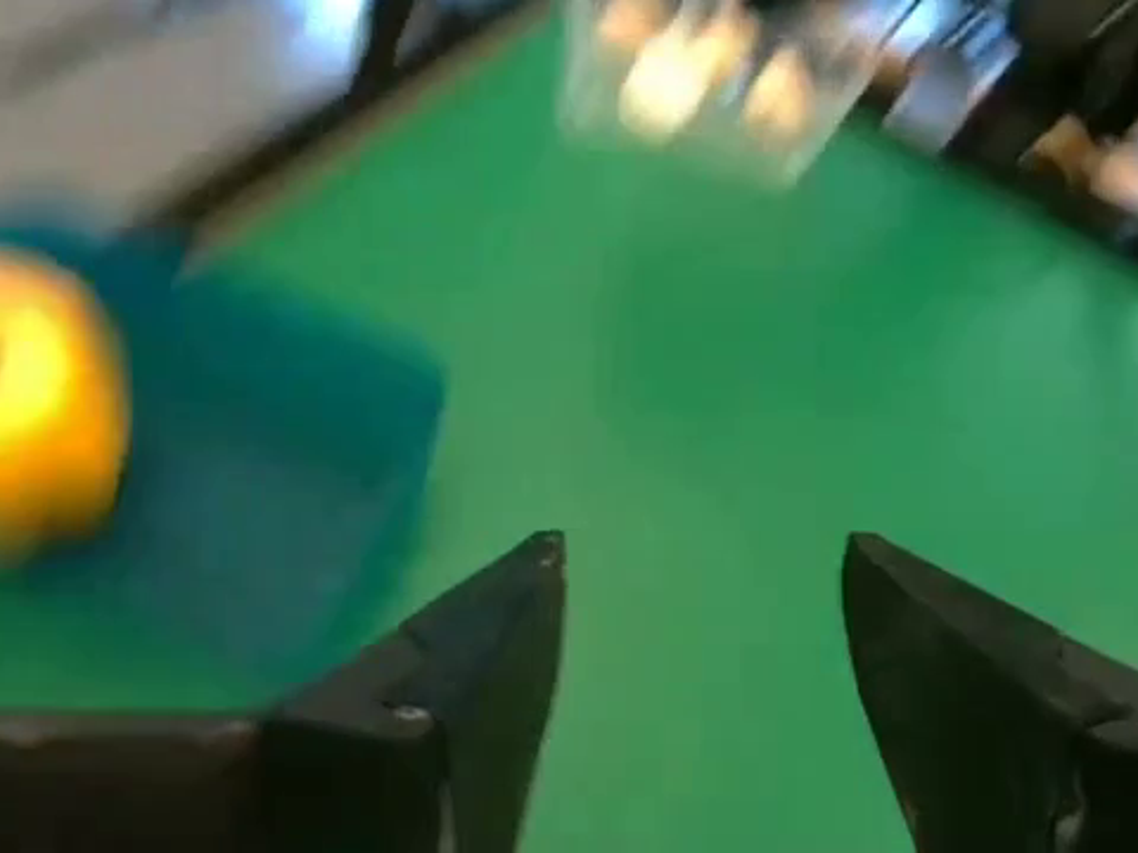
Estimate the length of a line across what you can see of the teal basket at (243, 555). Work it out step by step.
Real size ≈ 13.7 cm
Edges: (96, 611), (212, 270)
Size in the image = sqrt((212 - 96)^2 + (611 - 270)^2) = 360 px
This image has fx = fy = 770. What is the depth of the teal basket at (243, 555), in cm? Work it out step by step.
Depth = focal length * real size / size in the image = 770 * 13.7 / 360 = 29.3 cm
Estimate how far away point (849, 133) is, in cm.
61.4
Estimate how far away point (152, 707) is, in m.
0.27
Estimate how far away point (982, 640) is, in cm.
7.1
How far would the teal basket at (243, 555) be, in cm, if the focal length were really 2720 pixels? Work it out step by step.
Depth = focal length * real size / size in the image = 2720 * 13.7 / 360 = 103.5 cm
